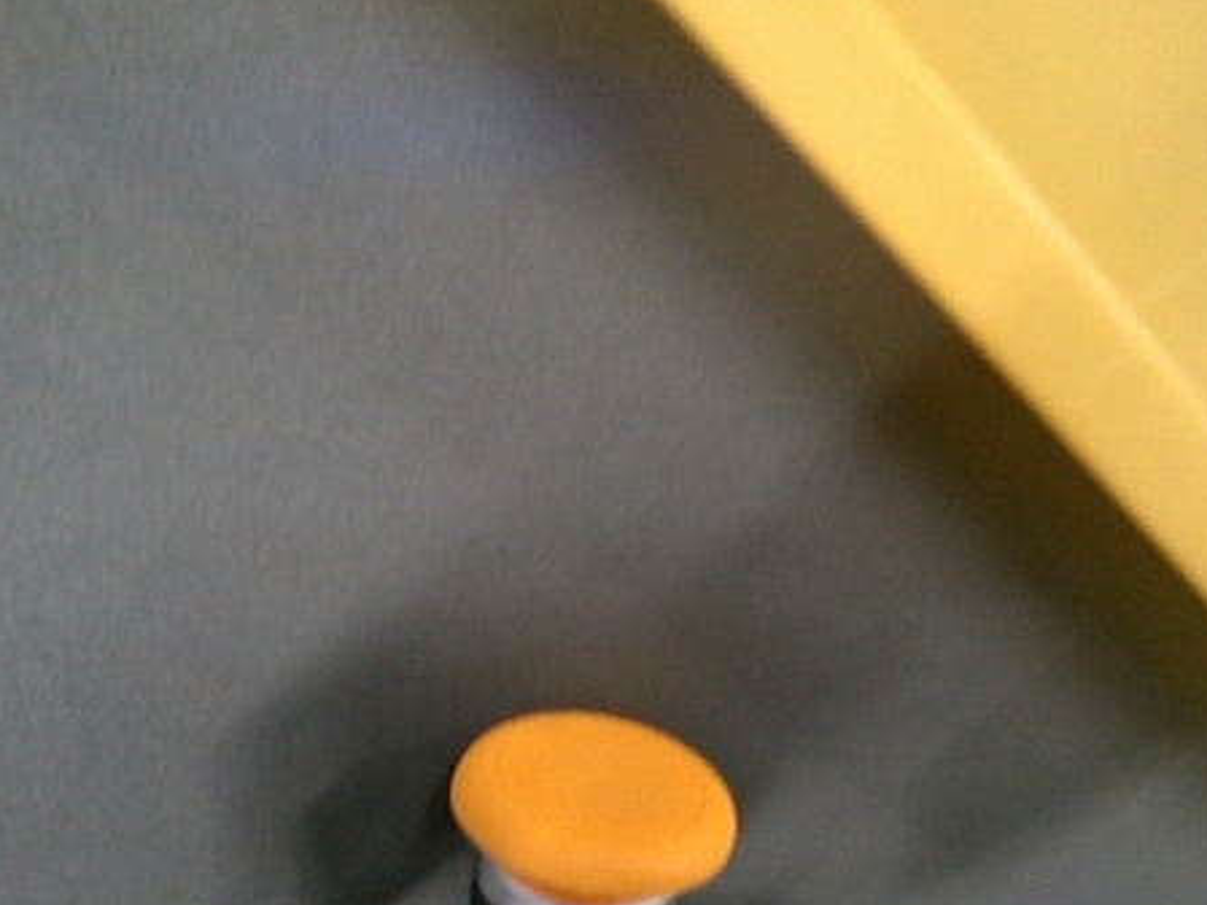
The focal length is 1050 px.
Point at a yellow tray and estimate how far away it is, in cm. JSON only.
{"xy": [1149, 160], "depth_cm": 13.9}
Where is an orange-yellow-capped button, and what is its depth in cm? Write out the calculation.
Position in the image: (596, 809)
Endpoints: (453, 809), (734, 809)
Apparent size = 734 - 453 = 281 px
Actual size: about 3.7 cm
Depth = focal length * actual size / apparent size = 1050 * 3.7 / 281 = 13.8 cm
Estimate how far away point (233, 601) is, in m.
0.145
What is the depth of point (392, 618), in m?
0.148
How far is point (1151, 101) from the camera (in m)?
0.137
